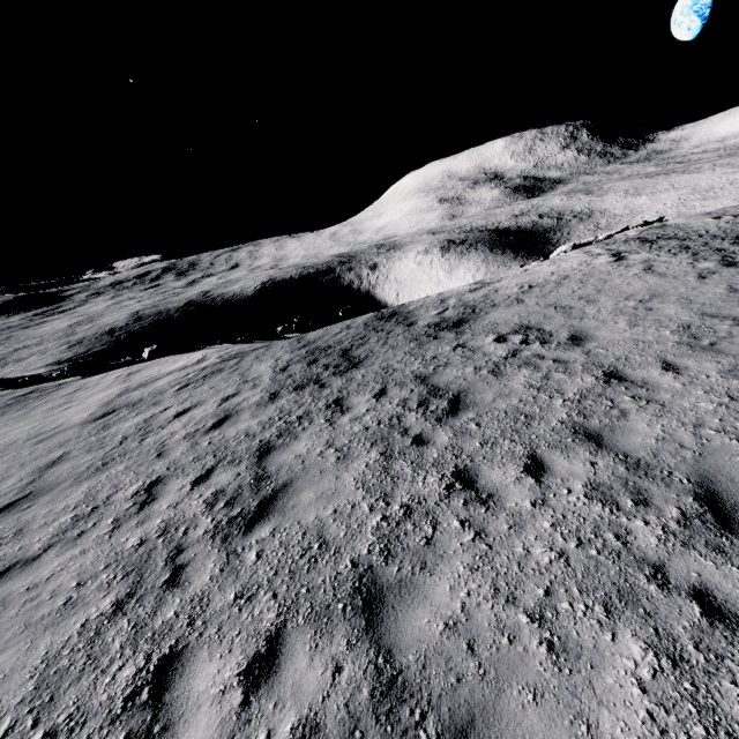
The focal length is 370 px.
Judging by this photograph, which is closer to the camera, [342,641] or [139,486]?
[342,641]

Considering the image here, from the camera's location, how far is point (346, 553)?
4605mm

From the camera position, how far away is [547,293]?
13.9m

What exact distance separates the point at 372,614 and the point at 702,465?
14.8 ft

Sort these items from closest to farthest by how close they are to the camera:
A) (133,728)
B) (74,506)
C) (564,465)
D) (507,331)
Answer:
(133,728)
(564,465)
(74,506)
(507,331)

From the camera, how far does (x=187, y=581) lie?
474cm

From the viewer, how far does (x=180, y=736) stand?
3148 mm

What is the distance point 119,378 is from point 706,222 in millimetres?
31482

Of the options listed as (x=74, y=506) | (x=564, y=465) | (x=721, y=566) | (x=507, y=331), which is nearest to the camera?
(x=721, y=566)

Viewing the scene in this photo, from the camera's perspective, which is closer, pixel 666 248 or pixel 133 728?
pixel 133 728

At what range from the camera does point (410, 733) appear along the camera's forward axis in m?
2.86

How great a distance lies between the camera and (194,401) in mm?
11141

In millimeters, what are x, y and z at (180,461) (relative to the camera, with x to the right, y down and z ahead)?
(-3986, 1938, 7801)

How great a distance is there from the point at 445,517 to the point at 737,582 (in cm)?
278

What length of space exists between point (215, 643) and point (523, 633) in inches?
122

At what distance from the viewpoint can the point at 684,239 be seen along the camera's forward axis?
58.0ft

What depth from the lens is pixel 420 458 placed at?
6102mm

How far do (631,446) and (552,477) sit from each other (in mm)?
1331

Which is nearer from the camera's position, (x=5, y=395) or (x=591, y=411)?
(x=591, y=411)

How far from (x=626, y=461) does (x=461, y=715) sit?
12.6 ft

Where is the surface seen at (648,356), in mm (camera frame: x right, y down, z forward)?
(5831, -278, 7727)

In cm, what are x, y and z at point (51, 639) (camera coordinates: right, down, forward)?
(-375, 318, 436)

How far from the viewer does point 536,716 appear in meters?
2.80
